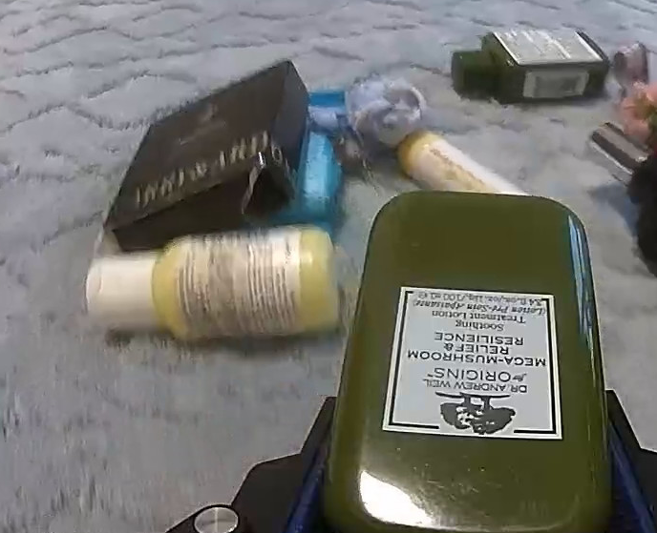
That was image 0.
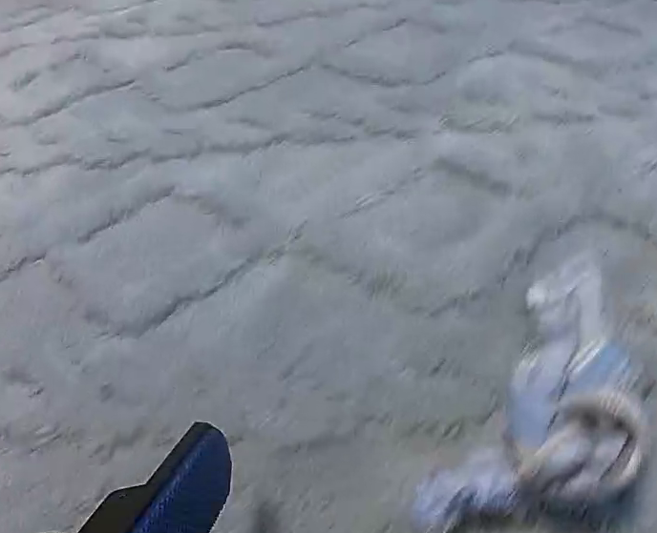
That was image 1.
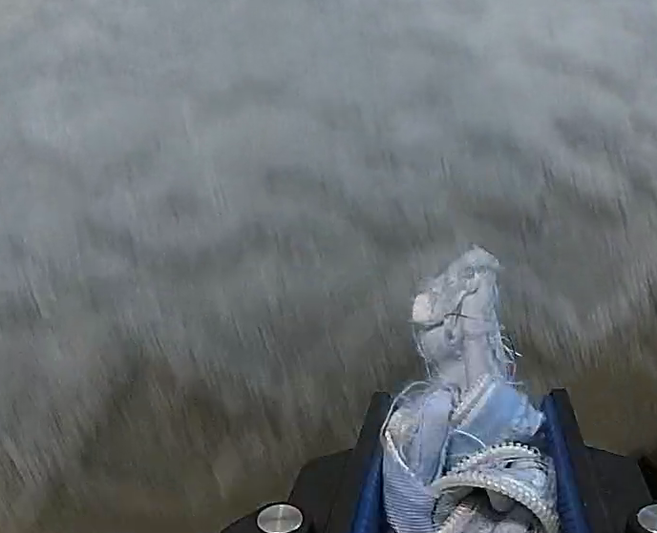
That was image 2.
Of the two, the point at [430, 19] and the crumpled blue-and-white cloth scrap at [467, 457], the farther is the point at [430, 19].
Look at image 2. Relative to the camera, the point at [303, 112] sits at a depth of 7.9 inches.
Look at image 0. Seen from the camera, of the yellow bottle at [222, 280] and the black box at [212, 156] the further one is the black box.
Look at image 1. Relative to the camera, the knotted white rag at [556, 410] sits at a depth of 4.4 inches.
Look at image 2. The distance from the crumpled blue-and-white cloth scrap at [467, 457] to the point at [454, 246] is 3.5 inches.
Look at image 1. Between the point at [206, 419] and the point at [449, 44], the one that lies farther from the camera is the point at [449, 44].
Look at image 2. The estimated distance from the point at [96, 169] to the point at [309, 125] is 3.0 inches.
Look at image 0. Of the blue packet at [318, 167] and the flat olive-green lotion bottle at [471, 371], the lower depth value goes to the flat olive-green lotion bottle.
